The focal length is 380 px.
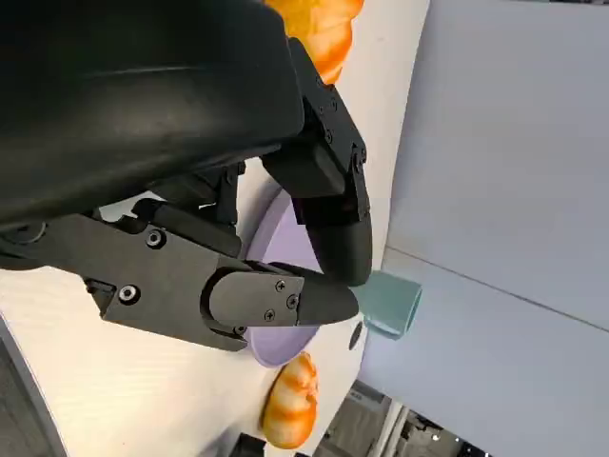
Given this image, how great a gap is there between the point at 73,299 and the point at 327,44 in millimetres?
197

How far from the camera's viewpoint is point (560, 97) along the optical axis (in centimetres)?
44.6

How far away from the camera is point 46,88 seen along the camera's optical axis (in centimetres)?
5.1

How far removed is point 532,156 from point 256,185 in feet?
1.291

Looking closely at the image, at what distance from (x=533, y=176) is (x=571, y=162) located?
0.146 ft

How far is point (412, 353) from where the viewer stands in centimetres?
69.9

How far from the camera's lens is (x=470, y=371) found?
0.643 m

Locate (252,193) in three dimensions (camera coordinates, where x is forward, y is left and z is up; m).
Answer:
(0.275, 0.042, 0.027)

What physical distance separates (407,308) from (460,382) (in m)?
0.267

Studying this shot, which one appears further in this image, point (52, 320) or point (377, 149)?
point (377, 149)

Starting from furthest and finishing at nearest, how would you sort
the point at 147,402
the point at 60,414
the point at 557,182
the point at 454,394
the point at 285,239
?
the point at 454,394 > the point at 557,182 > the point at 285,239 > the point at 147,402 > the point at 60,414

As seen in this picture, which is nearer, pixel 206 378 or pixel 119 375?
pixel 119 375

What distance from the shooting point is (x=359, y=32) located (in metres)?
0.353

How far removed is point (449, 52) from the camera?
0.497 metres

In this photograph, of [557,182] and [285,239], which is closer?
[285,239]

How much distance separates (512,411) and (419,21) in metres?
0.628

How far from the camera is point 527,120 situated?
1.553 ft

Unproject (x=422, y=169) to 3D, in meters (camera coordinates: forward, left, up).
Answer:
(0.570, -0.172, 0.092)

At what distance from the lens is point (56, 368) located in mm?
175

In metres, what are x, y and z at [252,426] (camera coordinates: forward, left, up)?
(0.404, 0.062, -0.213)

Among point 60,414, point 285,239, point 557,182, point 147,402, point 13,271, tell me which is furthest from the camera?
point 557,182

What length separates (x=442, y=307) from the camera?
2.069 feet

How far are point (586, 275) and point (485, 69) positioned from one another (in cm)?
30.5
